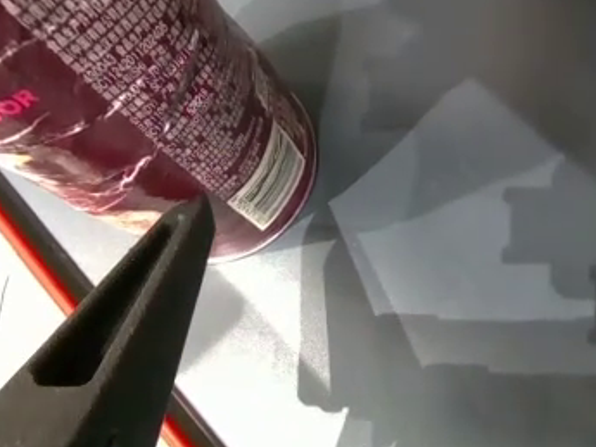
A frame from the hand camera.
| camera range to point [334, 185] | 19.9 centimetres |
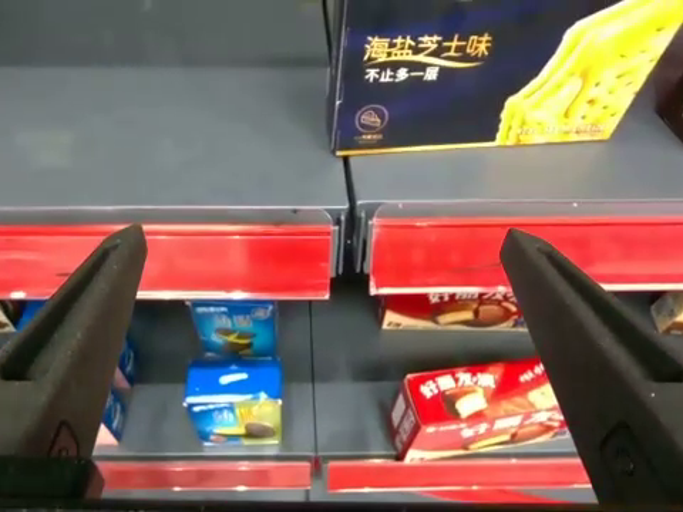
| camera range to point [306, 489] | 57.3 centimetres |
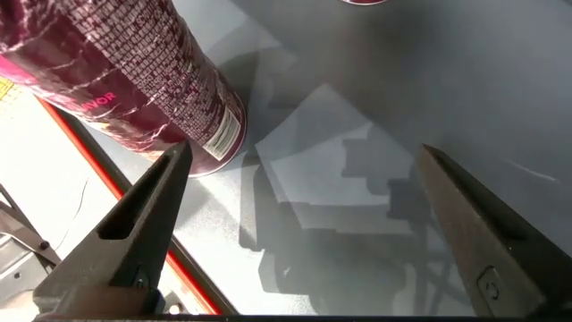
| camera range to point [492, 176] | 18.9 centimetres |
